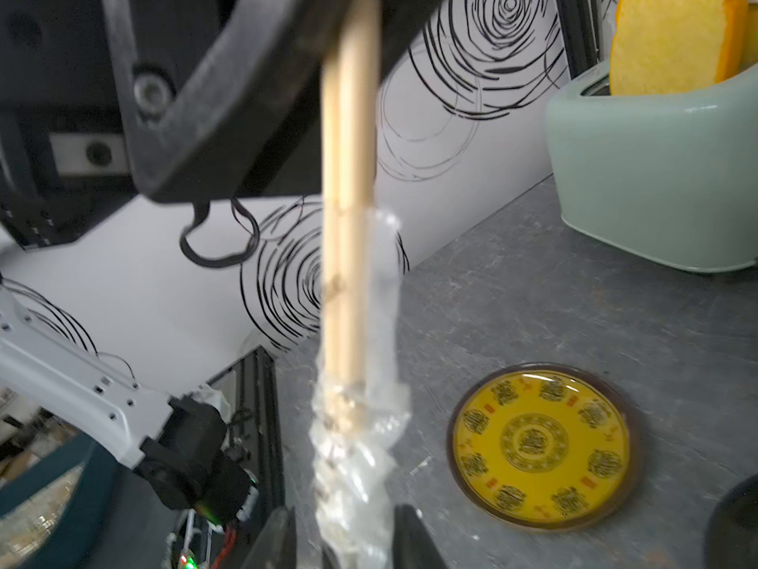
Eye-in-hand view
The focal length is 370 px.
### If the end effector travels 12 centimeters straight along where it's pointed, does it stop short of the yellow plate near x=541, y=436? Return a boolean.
True

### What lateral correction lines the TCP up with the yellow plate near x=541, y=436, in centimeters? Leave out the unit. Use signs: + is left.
-17.3

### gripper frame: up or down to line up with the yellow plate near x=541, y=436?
down

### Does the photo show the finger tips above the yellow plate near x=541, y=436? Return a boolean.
False

